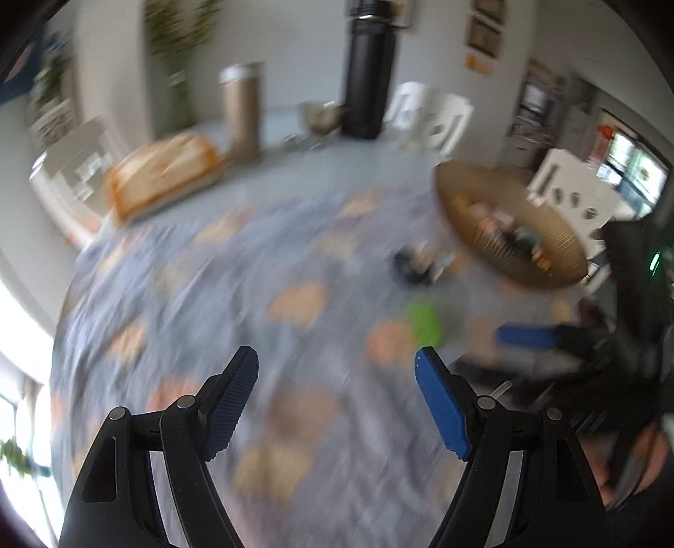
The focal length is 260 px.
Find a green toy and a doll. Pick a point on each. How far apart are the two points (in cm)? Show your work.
Green toy: at (424, 322), depth ≈ 20.1 cm
Doll: at (415, 265), depth ≈ 23.6 cm
Offset across the image ≈ 4.9 cm
Depth offset = 23.6 - 20.1 = 3.5 cm
Straight-line distance = √(offset across the image² + depth offset²) = √(4.9² + 3.5²) = 6.0 cm
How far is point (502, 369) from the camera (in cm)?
11.8
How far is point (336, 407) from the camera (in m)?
0.176
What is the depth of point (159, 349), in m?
0.184
